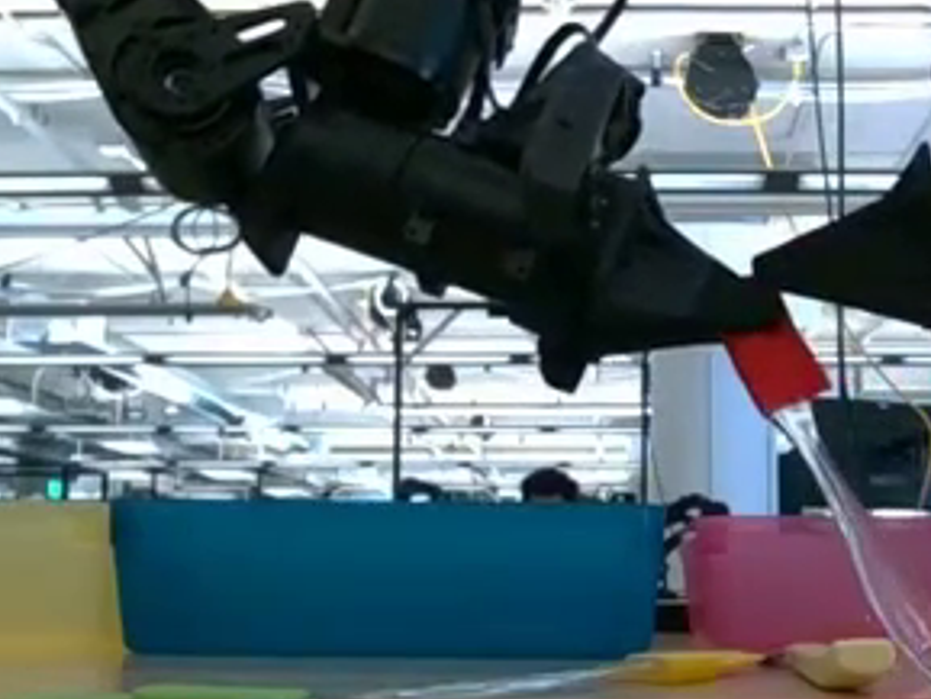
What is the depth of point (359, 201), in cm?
41.0
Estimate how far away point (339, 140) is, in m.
0.410
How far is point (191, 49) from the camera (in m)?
0.395
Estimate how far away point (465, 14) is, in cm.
43.0
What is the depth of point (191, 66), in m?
0.394
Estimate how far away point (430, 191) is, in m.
0.404
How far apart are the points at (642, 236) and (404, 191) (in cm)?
9.4
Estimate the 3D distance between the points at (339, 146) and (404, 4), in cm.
6.5
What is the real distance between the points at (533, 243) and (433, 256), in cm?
7.3
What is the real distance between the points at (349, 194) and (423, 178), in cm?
3.1
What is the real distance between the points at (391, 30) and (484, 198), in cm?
8.2
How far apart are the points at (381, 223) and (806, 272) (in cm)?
16.7
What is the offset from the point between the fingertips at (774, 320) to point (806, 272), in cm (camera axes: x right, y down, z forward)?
1.1, -1.7, -1.0
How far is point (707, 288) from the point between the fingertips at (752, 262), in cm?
2.8
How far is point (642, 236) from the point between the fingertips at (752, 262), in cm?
4.7
